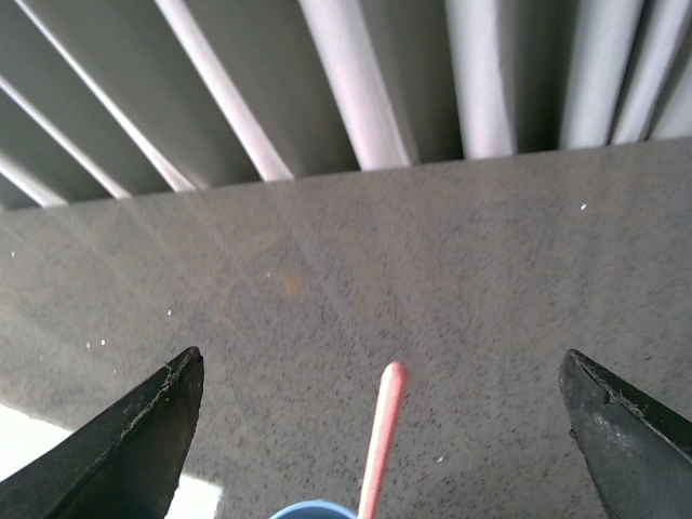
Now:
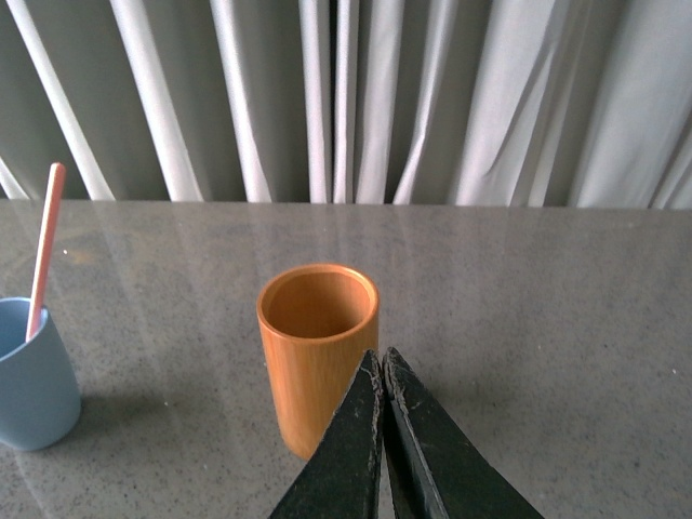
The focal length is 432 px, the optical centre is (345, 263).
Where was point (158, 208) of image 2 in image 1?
[354, 185]
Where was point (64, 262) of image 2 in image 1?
[274, 293]
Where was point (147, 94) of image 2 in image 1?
[330, 33]
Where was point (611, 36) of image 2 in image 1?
out of view
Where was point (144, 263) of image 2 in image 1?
[376, 289]
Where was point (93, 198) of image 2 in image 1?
[266, 178]
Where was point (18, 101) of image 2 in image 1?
[161, 75]
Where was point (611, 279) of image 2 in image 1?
out of view
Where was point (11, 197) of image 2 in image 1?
[177, 190]
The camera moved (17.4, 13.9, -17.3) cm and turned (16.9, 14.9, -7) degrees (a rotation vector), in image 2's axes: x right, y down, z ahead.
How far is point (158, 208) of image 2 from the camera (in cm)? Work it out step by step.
Match in image 1: (354, 185)
Lens distortion: small
With the camera's turn undone = (354, 185) rotated by (-16.9, -14.9, 7) degrees = (241, 308)
Parallax in y = 308 - 208 = 100 px
Pixels from centre = 308 - 263 = 45 px
Depth = (focal length × move down - pixels from centre × move ahead) / parallax = (432 × 13.9 - 45 × (-17.3)) / 100 = (6004.8 - (-778.5)) / 100 = 6783.3 / 100 = 67.8 cm
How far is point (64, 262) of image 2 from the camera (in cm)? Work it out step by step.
Match in image 1: (274, 293)
Lens distortion: small
With the camera's turn undone = (274, 293) rotated by (-16.9, -14.9, 7) degrees = (128, 419)
Parallax in y = 419 - 262 = 157 px
Pixels from centre = 419 - 263 = 156 px
Depth = (focal length × move down - pixels from centre × move ahead) / parallax = (432 × 13.9 - 156 × (-17.3)) / 157 = (6004.8 - (-2698.8)) / 157 = 8703.6 / 157 = 55.4 cm
